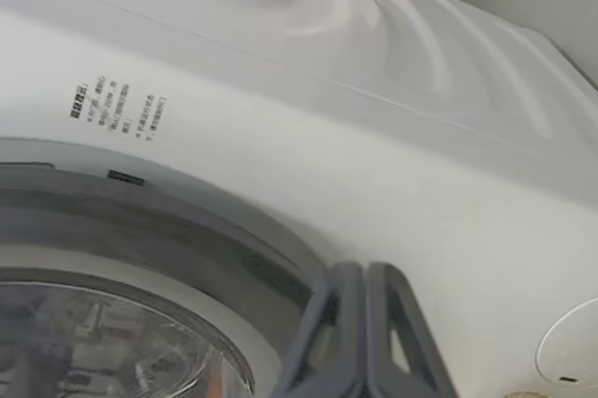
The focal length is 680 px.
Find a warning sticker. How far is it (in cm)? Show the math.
Position in the image: (112, 105)
Edge pixels: (74, 92), (160, 121)
Size in the image = sqrt((160 - 74)^2 + (121 - 92)^2) = 91 px
Physical size: about 4.6 cm
Distance from the camera = focal length * physical size / size in the image = 680 * 4.6 / 91 = 34.4 cm
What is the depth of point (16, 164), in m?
0.348
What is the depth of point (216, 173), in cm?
38.5
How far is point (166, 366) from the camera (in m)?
0.509
